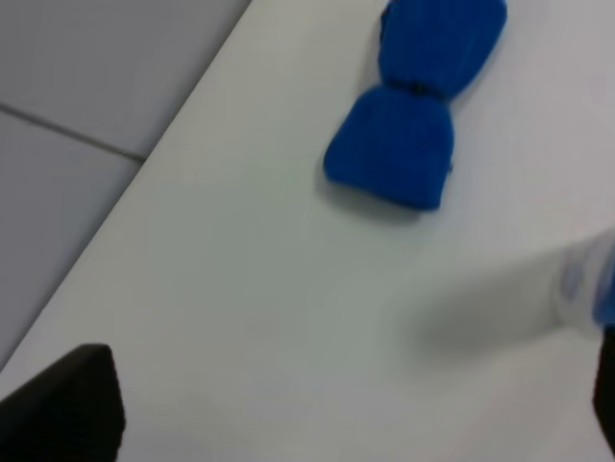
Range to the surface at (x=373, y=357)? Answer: 0.406 m
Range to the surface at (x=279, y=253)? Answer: 0.438 m
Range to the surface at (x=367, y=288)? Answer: 0.415 m
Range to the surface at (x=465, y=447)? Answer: 0.380 m
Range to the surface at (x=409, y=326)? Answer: 0.402 m
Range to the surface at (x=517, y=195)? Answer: 0.394 m
